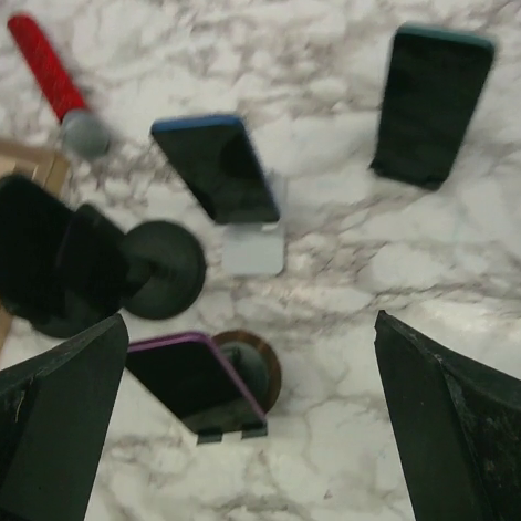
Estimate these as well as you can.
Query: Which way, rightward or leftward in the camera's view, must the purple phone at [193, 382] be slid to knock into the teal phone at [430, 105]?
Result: Rightward
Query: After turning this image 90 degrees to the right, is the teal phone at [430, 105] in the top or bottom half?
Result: Bottom
